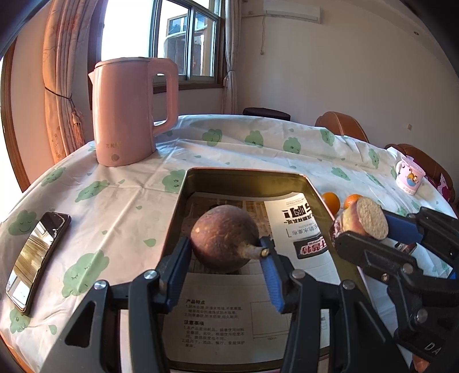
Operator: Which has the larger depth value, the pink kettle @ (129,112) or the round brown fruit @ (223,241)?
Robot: pink kettle
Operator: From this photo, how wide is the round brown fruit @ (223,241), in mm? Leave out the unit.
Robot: 46
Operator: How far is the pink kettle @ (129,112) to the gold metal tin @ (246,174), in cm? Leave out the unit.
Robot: 25.0
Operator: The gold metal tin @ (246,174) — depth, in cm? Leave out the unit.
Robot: 20.2
